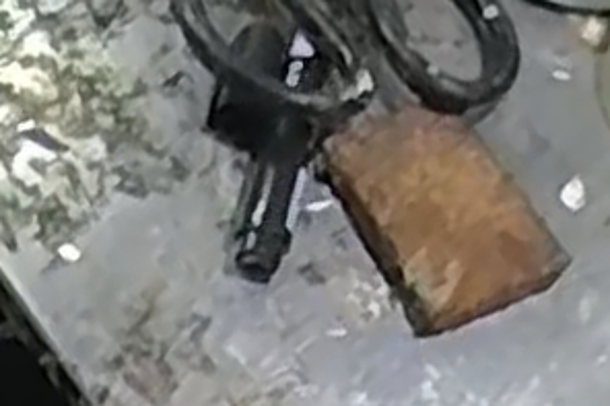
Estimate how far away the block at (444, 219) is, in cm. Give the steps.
Endpoints: (379, 106), (498, 312)
True size ~ 7.2 cm
Apparent size = sqrt((498 - 379)**2 + (312 - 106)**2) = 238 px
Focal length ~ 1430 px
Depth = focal length * true size / apparent size = 1430 * 7.2 / 238 = 43.3 cm
